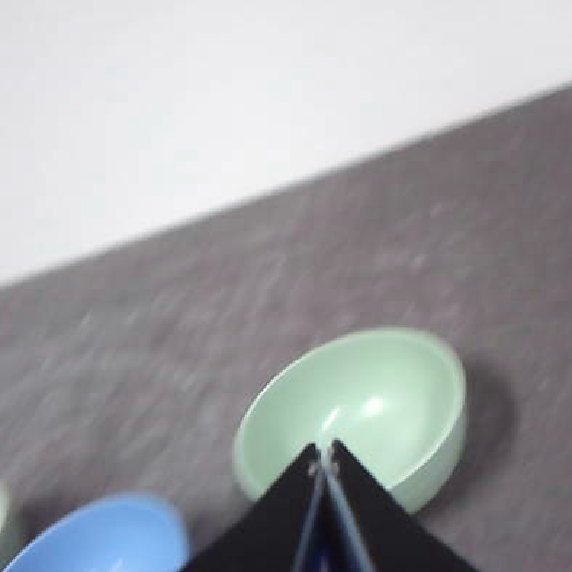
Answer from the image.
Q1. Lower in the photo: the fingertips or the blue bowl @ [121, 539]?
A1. The blue bowl @ [121, 539] is lower in the photo.

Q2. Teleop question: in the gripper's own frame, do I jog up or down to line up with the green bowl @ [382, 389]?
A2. The gripper should go down.

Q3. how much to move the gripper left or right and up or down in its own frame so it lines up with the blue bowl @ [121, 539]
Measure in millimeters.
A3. You'd move 120 millimeters left and 182 millimeters down.

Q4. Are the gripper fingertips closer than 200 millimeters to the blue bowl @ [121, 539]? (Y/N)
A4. N

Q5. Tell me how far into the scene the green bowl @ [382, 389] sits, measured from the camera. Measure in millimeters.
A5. Its depth is about 416 millimeters.

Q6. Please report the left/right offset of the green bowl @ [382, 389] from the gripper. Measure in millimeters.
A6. 37 millimeters right or so.

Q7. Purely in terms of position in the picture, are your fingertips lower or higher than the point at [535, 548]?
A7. In the picture, the fingertips appear higher than the point at [535, 548].

